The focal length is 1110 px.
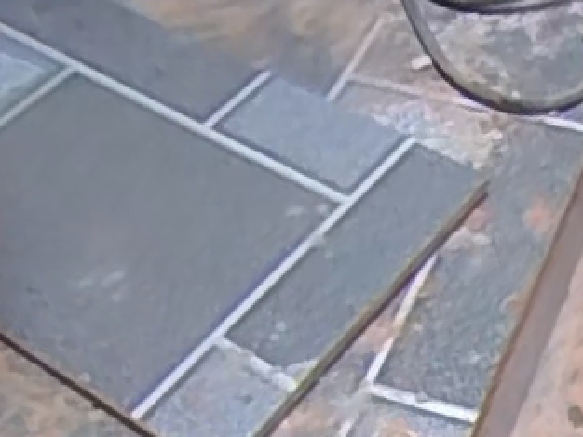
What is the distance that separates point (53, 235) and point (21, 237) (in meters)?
0.015

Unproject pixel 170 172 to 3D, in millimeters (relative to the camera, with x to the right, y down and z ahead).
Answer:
(-62, -24, 617)

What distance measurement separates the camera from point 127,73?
0.673m

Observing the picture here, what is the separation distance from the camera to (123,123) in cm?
64.7

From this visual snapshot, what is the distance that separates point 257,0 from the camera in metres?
0.734

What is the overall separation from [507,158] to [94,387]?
243 millimetres

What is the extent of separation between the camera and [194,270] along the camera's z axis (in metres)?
0.568

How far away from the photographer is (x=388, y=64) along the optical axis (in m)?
0.666

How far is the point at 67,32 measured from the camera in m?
0.713

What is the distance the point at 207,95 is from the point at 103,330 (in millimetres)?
166

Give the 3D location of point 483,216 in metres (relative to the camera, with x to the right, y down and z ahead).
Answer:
(0.099, -0.001, 0.571)

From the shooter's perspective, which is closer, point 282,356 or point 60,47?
point 282,356

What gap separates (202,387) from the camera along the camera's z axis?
1.697 feet

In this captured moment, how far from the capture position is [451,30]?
2.246 feet

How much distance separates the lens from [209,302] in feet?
1.815

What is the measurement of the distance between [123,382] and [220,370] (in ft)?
0.146

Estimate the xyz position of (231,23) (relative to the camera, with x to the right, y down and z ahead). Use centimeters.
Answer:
(-3.4, -12.0, 72.0)

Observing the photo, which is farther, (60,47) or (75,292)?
(60,47)

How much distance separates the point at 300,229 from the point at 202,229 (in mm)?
52

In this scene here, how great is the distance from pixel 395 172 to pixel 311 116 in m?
0.066
